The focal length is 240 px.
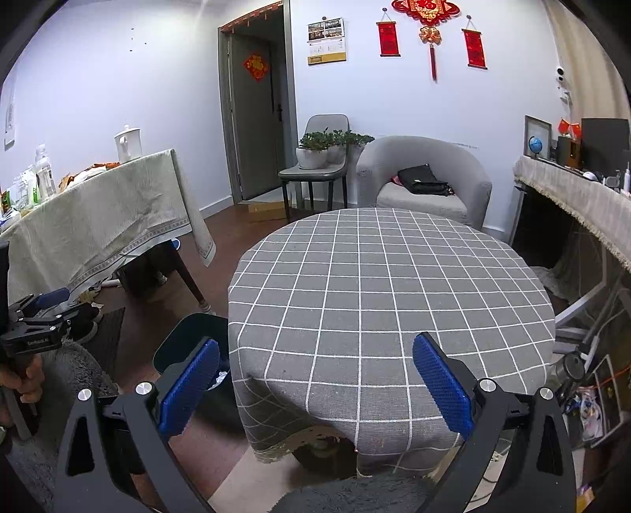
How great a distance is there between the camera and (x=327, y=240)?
1.352ft

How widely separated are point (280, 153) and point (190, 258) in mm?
2009

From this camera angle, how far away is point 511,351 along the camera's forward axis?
0.179 m

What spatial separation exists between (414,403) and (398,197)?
1.146 metres

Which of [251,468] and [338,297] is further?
[251,468]

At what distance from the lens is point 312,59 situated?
1389mm

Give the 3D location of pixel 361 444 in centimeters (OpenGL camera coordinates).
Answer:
(3.4, -13.4, -14.4)

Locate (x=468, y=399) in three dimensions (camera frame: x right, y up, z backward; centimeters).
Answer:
(5.2, -4.5, -6.1)

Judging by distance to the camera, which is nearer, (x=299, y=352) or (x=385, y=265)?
(x=299, y=352)

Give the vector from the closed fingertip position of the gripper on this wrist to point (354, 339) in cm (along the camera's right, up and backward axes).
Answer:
(3.7, -3.4, -9.7)

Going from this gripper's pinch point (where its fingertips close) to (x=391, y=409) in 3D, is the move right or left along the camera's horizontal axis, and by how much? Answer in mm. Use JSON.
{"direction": "right", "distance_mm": 58}

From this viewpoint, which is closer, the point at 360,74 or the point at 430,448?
the point at 430,448

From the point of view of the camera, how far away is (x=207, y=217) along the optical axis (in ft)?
7.338

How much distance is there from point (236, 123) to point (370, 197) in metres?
1.868

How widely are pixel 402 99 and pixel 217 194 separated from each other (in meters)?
1.945

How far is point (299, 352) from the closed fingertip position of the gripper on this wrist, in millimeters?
98

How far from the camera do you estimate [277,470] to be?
0.466 m

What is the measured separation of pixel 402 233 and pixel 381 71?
1.596 meters

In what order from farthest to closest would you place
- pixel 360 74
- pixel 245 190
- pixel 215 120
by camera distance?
pixel 245 190
pixel 215 120
pixel 360 74

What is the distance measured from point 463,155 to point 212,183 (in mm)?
2201

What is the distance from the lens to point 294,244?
40.2cm

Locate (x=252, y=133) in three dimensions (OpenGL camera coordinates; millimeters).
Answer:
(-704, 1496, -2380)

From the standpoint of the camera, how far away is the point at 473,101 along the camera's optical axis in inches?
42.63

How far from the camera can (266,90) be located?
228.7 cm

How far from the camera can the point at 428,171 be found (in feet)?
4.436

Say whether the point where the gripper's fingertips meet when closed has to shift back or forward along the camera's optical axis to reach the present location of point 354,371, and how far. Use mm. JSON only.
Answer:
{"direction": "forward", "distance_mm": 65}

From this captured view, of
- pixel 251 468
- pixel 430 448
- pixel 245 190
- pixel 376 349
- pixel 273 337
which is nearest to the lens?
pixel 430 448
